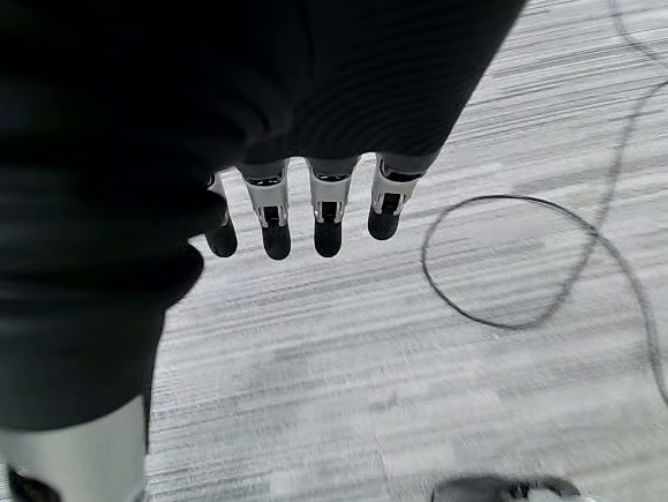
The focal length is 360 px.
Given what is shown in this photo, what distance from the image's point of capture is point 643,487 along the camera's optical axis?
52.7 centimetres

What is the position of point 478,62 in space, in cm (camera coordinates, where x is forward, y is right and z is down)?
(7.0, 2.6, -3.4)

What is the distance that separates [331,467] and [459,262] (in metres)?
0.426

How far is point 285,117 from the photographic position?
68mm

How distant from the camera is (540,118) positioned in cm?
84.6

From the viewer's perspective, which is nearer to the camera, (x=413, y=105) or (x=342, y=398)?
(x=413, y=105)

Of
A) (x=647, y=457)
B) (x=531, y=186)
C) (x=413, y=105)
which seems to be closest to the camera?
(x=413, y=105)

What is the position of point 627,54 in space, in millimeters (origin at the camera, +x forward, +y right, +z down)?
(876, 649, -434)

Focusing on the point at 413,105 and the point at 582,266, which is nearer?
the point at 413,105

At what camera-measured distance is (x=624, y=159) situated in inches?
30.05

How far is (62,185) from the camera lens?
4.5cm

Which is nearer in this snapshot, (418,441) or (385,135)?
(385,135)

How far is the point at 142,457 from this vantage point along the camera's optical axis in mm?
66

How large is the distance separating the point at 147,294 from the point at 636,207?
889mm

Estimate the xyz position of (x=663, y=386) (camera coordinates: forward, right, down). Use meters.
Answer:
(0.584, 0.512, 0.211)

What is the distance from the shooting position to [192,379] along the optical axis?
657mm

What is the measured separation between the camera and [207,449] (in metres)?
0.602

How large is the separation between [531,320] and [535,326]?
0.012 m

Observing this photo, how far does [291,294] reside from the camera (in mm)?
697

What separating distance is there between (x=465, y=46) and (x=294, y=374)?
632 mm

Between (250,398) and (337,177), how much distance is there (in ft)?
1.992

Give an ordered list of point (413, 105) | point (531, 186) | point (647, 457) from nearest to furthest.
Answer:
point (413, 105)
point (647, 457)
point (531, 186)

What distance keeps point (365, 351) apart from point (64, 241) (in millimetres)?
623
